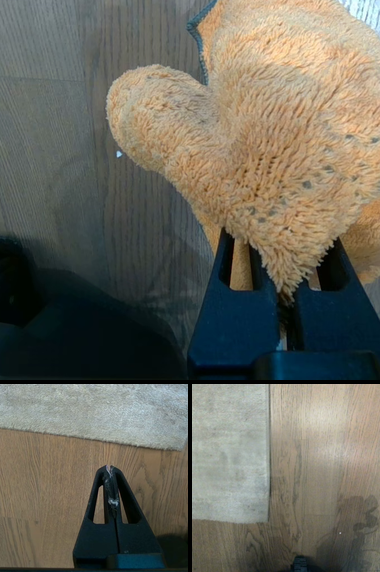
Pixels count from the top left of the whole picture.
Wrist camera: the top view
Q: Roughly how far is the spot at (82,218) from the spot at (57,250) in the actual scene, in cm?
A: about 6.8 cm
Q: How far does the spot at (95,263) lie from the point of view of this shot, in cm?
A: about 52.6 cm
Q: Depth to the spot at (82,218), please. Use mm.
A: about 497 mm
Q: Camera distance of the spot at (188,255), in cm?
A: about 50.1 cm
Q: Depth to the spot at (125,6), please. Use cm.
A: about 38.0 cm
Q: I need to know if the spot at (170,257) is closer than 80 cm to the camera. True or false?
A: true
